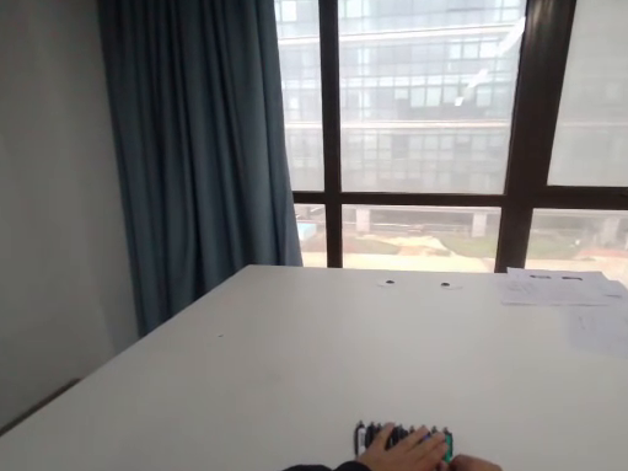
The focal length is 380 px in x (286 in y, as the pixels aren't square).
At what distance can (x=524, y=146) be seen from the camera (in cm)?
144.0

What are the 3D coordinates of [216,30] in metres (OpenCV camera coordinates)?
(-0.360, -1.040, 1.514)

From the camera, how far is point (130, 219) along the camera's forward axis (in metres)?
1.72

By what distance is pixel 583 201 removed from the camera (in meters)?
1.48

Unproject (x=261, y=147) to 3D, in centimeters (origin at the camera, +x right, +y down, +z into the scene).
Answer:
(-20.0, -47.3, 157.6)

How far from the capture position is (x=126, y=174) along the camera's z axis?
1684mm

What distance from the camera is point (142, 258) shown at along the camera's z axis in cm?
179.0

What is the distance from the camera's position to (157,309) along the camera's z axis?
6.051ft

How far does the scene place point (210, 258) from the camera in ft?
5.77

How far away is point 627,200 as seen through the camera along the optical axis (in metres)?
1.45

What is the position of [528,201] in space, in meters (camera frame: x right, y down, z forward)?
(0.917, -0.196, 1.515)

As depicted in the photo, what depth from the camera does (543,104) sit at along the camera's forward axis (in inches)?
54.35
